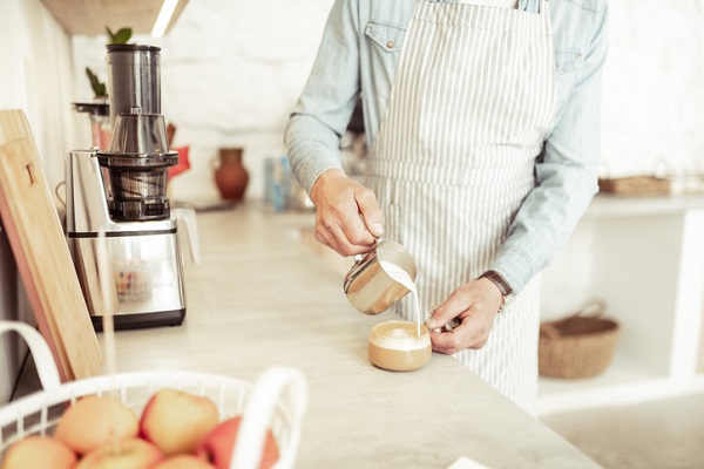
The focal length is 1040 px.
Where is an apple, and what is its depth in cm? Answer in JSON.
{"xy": [95, 423], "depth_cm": 104.5}
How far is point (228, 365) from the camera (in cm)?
141.9
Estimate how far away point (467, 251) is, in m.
1.802
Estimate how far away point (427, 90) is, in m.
1.740
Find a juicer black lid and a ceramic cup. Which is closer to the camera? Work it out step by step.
Juicer black lid: pixel (133, 47), depth ≈ 160.2 cm
Ceramic cup: pixel (399, 346), depth ≈ 137.1 cm
Compare the depths: 137.1 < 160.2
Answer: ceramic cup
